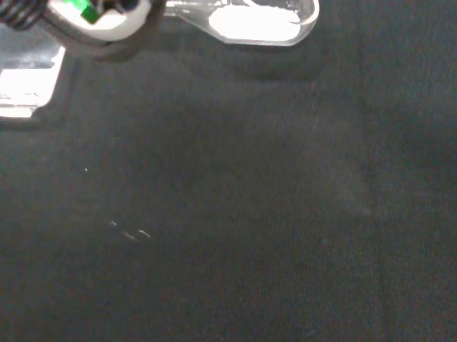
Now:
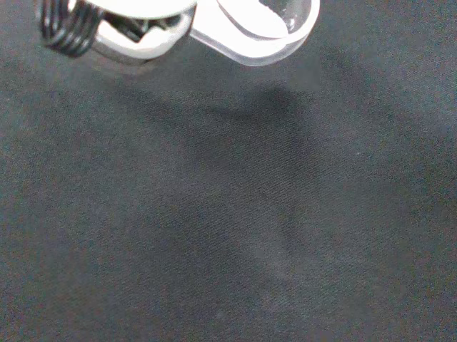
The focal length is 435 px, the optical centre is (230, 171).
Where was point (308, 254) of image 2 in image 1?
[390, 193]
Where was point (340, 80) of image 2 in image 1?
[402, 50]
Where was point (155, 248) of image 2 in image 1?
[269, 199]
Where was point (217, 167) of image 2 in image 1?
[307, 135]
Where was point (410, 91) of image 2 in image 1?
out of view
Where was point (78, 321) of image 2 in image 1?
[225, 253]
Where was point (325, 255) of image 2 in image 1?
[405, 192]
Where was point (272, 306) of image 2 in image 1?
[365, 234]
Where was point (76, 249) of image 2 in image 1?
[214, 205]
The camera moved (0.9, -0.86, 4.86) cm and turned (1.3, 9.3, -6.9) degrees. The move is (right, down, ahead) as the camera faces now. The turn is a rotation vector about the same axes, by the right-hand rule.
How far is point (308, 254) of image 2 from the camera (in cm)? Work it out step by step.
Match in image 1: (390, 193)
Lens distortion: small
Corrected for the turn = (390, 193) rotated by (-1.3, -9.3, 6.9) degrees = (310, 216)
Parallax in y = 216 − 254 = -38 px
Pixels from centre = 216 − 171 = 45 px
Depth = (focal length × move down − pixels from centre × move ahead) ÷ parallax = (435 × (-0.86) − 45 × 4.86) ÷ (-38) = (-374.1 − 218.7) ÷ (-38) = -592.8 ÷ (-38) = 15.6 cm
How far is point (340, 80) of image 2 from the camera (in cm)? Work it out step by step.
Match in image 1: (402, 50)
Lens distortion: small
Corrected for the turn = (402, 50) rotated by (-1.3, -9.3, 6.9) degrees = (336, 83)
Parallax in x = 336 − 340 = -4 px, too small to triangulate
Depth by eye ≈ 19.0 cm
